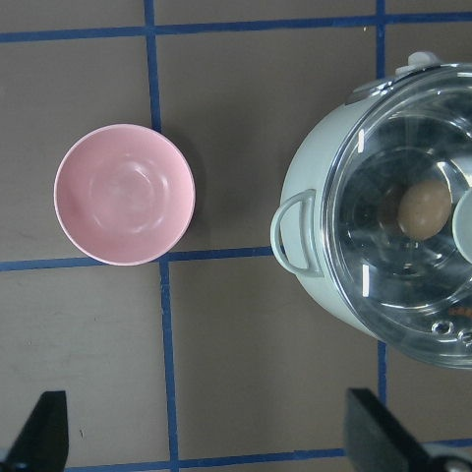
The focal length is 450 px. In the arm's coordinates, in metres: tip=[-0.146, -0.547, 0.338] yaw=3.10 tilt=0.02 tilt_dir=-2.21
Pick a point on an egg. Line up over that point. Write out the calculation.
Egg: pixel (424, 211)
Going straight down, the gripper lands at: (175, 264)
Offset right in the image ≈ 0.231 m
Offset up in the image ≈ 0.057 m
Image right, in the arm's axes = (cos(yaw), sin(yaw)) = (cos(3.10), sin(3.10)) = (-0.999, 0.042)
Image up, in the arm's axes = (-sin(yaw), cos(yaw)) = (-0.042, -0.999)
Move = offset right × image right + offset up × image up = 0.231 × (-0.999, 0.042) + 0.057 × (-0.042, -0.999) = (-0.233, -0.047) m
Goal = tip + move = (-0.146, -0.547) + (-0.233, -0.047) = (-0.379, -0.594) m
Length of the move = √((-0.233)² + (-0.047)²) = 0.238 m
Lined up already (within 0.02 m)? 0.238 ≥ 0.02, so no
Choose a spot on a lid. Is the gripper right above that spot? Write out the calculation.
Lid: pixel (404, 177)
Going straight down, the gripper lands at: (175, 264)
Offset right in the image ≈ 0.223 m
Offset up in the image ≈ 0.089 m
Image right, in the arm's axes = (cos(yaw), sin(yaw)) = (cos(3.10), sin(3.10)) = (-0.999, 0.042)
Image up, in the arm's axes = (-sin(yaw), cos(yaw)) = (-0.042, -0.999)
Move = offset right × image right + offset up × image up = 0.223 × (-0.999, 0.042) + 0.089 × (-0.042, -0.999) = (-0.227, -0.080) m
Goal = tip + move = (-0.146, -0.547) + (-0.227, -0.080) = (-0.373, -0.627) m
Length of the move = √((-0.227)² + (-0.080)²) = 0.241 m
Lined up (within 0.02 m)? 0.241 ≥ 0.02, so no
